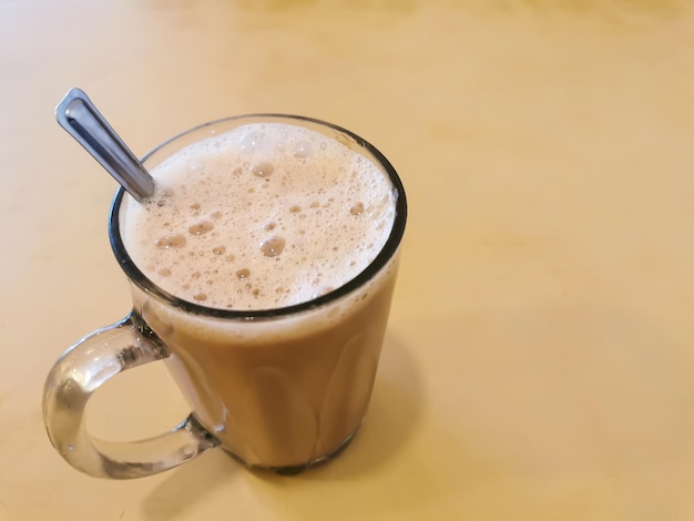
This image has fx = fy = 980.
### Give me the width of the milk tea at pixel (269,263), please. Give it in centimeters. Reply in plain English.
I'd say 8cm.

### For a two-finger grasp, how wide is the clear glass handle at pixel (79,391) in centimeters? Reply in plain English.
I'd say 4cm.

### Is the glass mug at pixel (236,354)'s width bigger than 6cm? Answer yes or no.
Yes

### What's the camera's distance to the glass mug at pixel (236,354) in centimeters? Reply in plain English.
Maybe 27cm.

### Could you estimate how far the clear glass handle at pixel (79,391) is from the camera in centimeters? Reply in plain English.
27cm.

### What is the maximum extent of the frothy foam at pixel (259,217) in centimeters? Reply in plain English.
Probably 8cm.

